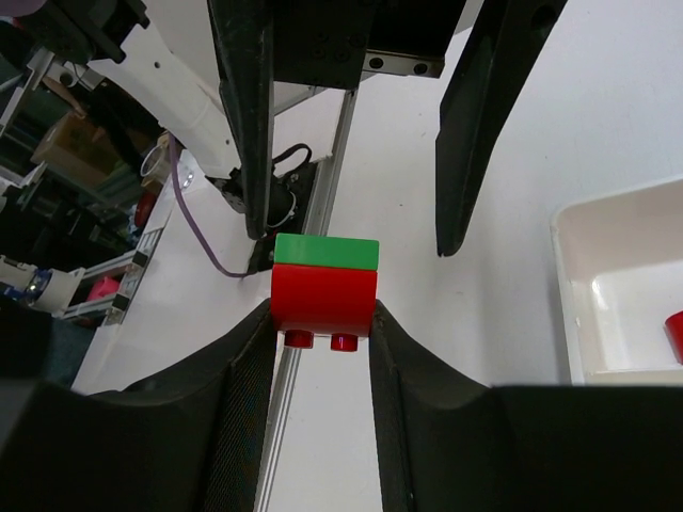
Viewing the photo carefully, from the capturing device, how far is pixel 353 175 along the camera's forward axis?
0.633 metres

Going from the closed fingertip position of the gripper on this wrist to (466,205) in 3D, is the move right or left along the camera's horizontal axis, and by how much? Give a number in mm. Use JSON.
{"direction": "right", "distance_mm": 50}

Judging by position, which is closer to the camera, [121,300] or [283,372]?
[283,372]

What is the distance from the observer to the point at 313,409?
467mm

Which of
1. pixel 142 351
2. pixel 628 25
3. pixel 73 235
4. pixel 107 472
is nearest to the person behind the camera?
pixel 107 472

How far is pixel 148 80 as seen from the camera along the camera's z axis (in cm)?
42.4

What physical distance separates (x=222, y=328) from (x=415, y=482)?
0.611 metres

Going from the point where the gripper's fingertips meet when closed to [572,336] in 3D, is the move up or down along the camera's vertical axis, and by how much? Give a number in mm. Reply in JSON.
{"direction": "down", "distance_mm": 29}

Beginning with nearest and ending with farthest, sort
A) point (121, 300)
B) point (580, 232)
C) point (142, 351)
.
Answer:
point (580, 232), point (142, 351), point (121, 300)

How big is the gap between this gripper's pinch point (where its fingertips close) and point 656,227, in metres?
0.280

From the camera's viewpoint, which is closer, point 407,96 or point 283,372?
point 283,372

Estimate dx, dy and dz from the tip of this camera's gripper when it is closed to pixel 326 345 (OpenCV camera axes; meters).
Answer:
(-0.013, 0.083, 0.352)

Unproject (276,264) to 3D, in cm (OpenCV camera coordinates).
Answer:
(-1.9, 0.1, 12.6)

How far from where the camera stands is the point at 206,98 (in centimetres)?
48.8

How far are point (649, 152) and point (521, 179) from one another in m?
0.113

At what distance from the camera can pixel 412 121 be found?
2.001ft

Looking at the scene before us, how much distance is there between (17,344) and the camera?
2.842 ft

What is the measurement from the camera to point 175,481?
0.202 ft

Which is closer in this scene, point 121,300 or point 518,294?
point 518,294

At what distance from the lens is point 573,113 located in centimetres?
44.7

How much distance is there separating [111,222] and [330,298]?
3.368 meters

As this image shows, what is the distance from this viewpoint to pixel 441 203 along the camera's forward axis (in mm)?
162

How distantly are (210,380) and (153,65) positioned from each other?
44.1cm

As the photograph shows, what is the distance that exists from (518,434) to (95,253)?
8.338 ft

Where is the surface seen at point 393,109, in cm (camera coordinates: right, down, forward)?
(8.1, -24.0, 65.5)

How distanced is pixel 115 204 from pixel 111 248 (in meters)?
1.090

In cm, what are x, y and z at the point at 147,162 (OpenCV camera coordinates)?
(-45.6, -23.4, 97.7)
